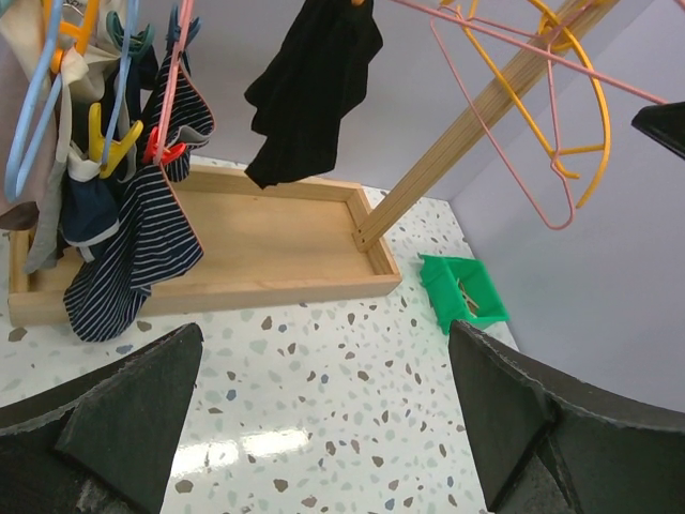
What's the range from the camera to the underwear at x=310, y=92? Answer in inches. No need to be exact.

Depth: 18 inches.

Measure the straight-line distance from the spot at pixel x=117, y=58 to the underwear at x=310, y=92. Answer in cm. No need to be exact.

Estimated: 21 centimetres.

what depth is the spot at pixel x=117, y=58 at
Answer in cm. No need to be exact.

Approximately 30 centimetres.

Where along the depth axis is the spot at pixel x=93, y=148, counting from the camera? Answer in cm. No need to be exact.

I'd estimate 29 centimetres.

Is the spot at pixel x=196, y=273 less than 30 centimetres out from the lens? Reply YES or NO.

NO

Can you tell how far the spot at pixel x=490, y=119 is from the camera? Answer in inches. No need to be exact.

That's 23 inches.

